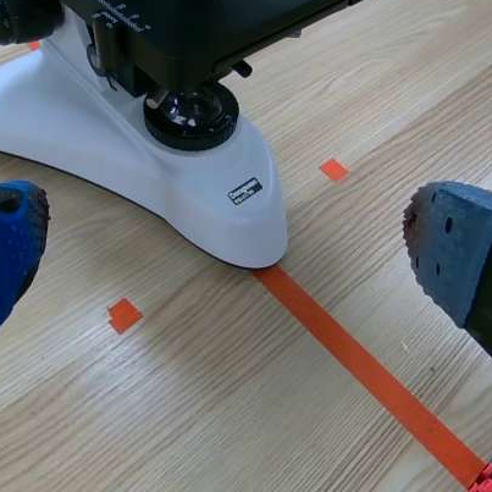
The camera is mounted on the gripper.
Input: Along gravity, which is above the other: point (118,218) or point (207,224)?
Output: point (207,224)
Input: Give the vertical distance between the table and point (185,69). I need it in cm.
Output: 17.5
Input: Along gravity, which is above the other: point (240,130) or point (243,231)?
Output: point (240,130)
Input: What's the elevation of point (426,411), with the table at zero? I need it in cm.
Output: 0.0
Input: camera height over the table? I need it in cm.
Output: 30.0
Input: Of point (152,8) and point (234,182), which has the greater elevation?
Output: point (152,8)
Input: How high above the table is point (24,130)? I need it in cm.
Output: 4.3
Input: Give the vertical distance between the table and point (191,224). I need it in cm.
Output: 3.7
